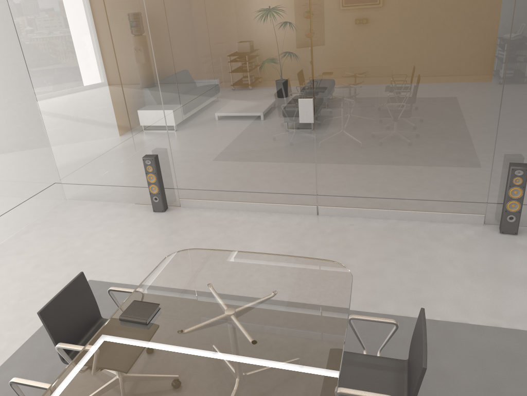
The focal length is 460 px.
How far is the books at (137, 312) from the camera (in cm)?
267.1
